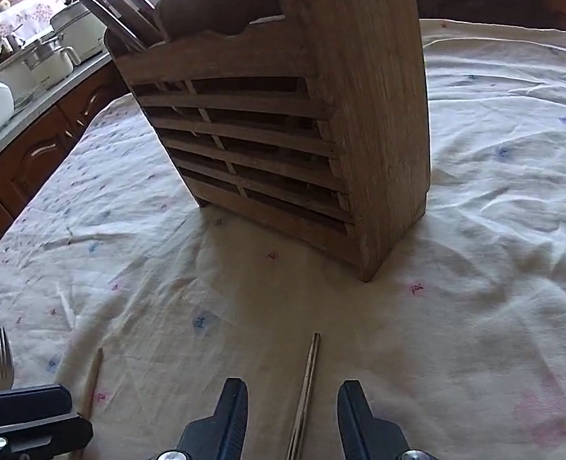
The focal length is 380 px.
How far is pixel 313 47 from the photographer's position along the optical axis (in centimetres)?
10.0

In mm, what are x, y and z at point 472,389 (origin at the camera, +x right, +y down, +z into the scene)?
(69, 55, 114)

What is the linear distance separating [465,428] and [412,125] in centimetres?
12.0

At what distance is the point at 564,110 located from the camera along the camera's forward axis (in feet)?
0.73

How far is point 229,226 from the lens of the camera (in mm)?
224

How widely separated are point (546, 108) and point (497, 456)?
25.7 cm

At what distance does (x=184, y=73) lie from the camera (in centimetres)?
15.0

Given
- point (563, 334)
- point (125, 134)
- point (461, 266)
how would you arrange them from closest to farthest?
1. point (563, 334)
2. point (461, 266)
3. point (125, 134)

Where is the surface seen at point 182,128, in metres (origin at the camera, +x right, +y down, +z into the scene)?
(-0.053, -0.055, 0.190)

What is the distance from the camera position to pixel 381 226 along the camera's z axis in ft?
0.52

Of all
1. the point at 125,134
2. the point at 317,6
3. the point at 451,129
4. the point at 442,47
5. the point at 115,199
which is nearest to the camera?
the point at 317,6

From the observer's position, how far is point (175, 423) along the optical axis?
0.14 meters

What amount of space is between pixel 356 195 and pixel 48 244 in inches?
11.57

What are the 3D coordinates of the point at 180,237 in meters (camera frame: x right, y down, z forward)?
(-0.065, 0.004, 0.232)

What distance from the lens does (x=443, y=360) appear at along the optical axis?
4.97 inches

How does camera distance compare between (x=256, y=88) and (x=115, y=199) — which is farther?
(x=115, y=199)

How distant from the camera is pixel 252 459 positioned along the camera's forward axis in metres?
0.12

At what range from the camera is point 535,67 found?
0.919 feet

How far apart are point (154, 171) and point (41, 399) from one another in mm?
218

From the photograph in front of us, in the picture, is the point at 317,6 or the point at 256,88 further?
the point at 256,88

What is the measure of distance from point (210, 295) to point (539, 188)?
0.19 meters

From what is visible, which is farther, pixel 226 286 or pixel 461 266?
pixel 226 286

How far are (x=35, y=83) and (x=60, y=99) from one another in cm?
53.2
